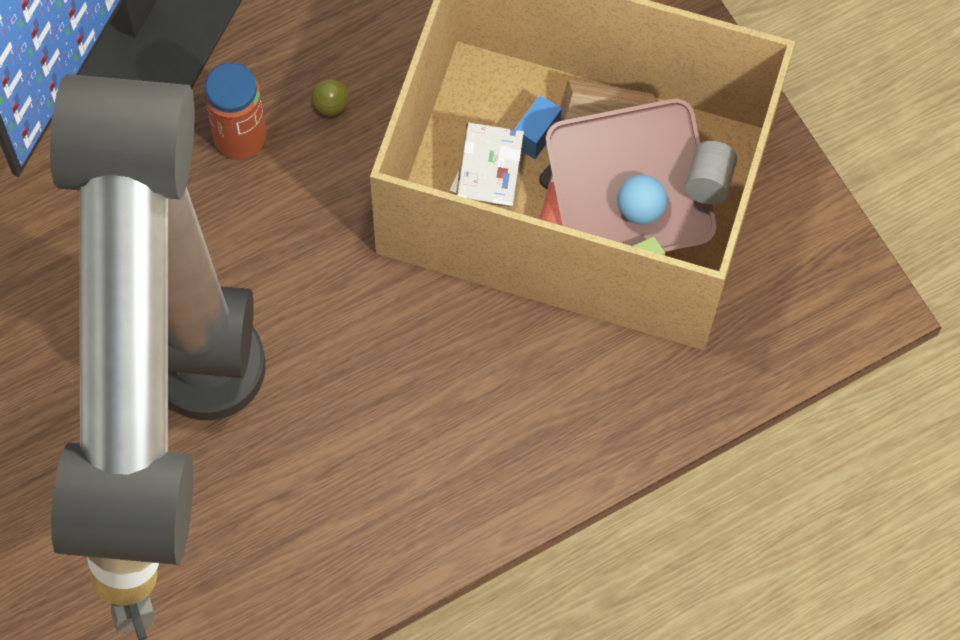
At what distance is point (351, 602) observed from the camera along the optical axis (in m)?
2.734

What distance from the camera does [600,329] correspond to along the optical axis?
285.2cm

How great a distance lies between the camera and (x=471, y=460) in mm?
2794

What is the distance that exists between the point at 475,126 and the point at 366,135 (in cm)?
16.1

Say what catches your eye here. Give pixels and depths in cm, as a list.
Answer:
- box (489, 164): 284.4 cm
- block (538, 125): 288.9 cm

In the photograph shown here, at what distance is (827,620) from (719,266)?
972mm

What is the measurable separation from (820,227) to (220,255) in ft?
2.320

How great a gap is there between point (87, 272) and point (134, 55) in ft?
2.932

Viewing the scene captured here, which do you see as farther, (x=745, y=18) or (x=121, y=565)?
(x=745, y=18)

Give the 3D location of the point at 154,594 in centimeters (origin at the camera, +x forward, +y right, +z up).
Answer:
(273.5, -36.2, -30.5)

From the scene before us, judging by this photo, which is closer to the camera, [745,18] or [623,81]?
[623,81]

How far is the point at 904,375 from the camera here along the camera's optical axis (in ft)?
12.500

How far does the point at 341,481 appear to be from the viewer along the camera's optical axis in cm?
278.4

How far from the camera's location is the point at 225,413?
2.793 meters

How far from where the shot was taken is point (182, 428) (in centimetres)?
280.4

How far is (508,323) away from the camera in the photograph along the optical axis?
9.363 feet

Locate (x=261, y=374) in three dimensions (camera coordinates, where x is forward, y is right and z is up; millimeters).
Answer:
(2798, -249, -62)

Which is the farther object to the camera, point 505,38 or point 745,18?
point 745,18
